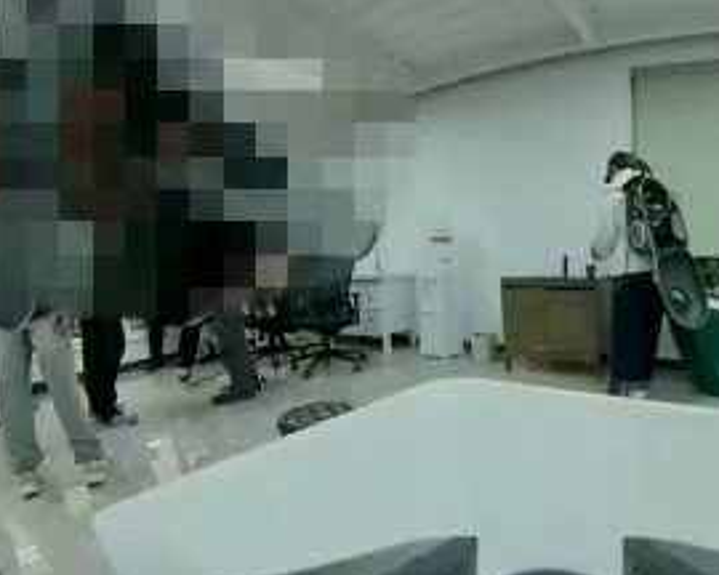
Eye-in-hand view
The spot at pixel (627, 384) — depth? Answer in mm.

1836 millimetres

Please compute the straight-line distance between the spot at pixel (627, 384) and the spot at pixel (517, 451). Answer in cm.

163.5 centimetres

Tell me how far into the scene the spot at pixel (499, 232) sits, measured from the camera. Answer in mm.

3512 millimetres

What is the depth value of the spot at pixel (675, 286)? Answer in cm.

163.9 centimetres

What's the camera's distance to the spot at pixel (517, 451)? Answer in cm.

69.7 centimetres

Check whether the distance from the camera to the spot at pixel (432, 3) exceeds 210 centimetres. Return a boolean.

true

